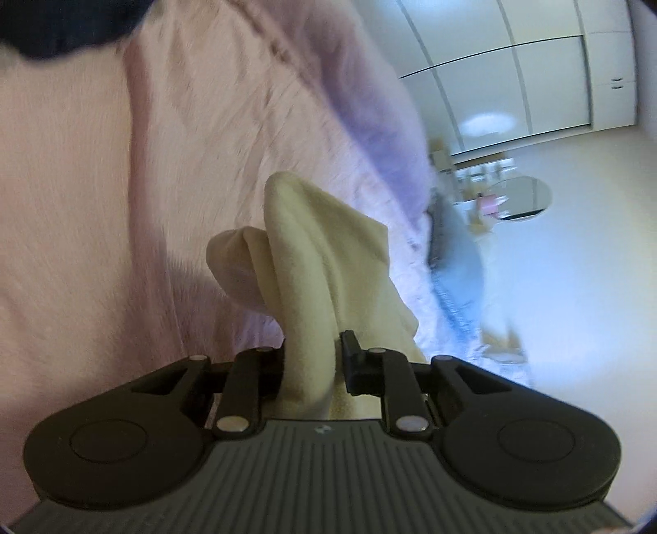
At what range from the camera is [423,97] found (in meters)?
1.708

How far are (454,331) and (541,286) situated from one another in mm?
933

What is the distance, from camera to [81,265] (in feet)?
0.442

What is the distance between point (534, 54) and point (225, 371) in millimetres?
2254

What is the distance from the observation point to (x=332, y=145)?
1.451 feet

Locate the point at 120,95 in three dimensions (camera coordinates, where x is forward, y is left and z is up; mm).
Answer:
(160, 150, 126)

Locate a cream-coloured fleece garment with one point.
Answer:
(324,254)

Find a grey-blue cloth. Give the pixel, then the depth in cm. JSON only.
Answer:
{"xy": [455, 246], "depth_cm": 93.8}

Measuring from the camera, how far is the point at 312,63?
1.262ft

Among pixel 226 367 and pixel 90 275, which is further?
pixel 90 275

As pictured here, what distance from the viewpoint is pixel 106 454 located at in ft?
0.138

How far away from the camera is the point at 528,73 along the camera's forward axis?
136.6 centimetres

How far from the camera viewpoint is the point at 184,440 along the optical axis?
2.04 inches

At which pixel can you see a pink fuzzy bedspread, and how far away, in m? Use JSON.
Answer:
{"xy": [123, 206], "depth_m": 0.165}

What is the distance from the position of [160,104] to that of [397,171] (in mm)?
527

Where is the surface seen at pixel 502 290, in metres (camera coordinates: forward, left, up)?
(1.529, -0.993, -0.125)

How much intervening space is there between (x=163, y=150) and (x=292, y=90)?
0.243 m

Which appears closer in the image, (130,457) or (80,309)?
(130,457)

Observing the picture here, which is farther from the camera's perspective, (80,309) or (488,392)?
(80,309)

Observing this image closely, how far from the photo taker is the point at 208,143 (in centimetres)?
23.9

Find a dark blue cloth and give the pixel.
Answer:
(61,24)
